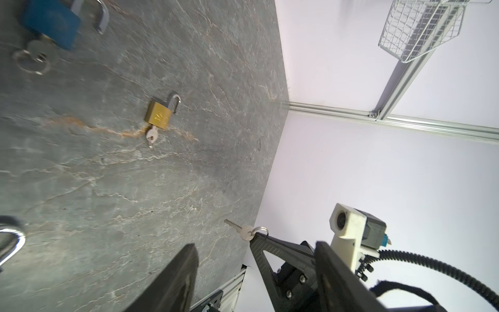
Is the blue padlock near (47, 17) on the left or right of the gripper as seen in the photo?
left
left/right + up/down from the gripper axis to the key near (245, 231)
left: 7 mm, down: 75 mm
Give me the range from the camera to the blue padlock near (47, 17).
~118 mm
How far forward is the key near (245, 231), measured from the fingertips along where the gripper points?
~80 mm
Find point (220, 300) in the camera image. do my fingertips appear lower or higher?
higher
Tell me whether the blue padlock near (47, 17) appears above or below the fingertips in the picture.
above
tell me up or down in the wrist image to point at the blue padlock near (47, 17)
up
